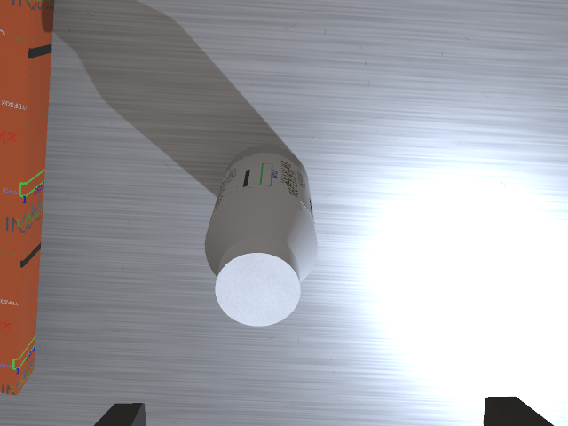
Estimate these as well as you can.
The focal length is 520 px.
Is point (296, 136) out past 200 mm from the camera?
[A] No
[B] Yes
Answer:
[B]
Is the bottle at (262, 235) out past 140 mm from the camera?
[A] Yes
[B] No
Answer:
[A]
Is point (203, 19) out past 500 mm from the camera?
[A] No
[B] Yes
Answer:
[A]
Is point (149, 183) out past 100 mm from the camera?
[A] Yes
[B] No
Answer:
[A]
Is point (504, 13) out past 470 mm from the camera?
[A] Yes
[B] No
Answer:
[B]
